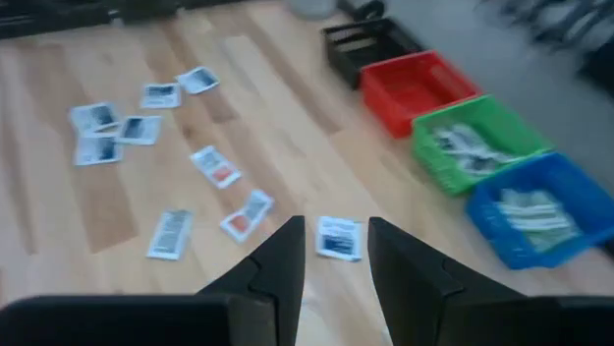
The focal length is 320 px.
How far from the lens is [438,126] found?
459 millimetres

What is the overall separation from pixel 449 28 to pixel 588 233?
2451 mm

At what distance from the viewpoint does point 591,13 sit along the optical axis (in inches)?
91.83

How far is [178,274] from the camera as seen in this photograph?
12.66 inches

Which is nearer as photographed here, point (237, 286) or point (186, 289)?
point (237, 286)

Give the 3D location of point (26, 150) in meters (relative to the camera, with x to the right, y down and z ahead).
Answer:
(-0.338, -0.027, 0.379)

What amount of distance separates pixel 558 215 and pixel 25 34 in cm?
81.2

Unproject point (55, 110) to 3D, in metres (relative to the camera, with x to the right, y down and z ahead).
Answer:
(-0.335, -0.083, 0.420)

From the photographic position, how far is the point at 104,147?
1.302 ft

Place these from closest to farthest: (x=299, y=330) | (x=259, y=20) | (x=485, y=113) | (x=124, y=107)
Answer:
(x=299, y=330)
(x=124, y=107)
(x=485, y=113)
(x=259, y=20)

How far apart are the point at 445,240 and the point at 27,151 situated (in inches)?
20.32

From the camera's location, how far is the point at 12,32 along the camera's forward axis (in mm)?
487

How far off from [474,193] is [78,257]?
1.443 feet

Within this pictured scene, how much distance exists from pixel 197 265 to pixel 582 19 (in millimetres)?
3240

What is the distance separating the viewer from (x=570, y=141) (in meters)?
1.858

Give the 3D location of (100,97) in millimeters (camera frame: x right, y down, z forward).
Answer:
(-289, -105, 443)

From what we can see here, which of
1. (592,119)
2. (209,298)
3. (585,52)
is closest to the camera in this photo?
(209,298)

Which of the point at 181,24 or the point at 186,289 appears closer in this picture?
the point at 186,289

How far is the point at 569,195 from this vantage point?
0.409 meters

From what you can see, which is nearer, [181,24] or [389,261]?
[389,261]

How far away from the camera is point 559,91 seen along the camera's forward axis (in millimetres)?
2136

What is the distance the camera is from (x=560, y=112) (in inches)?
78.84

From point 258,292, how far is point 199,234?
0.314 meters
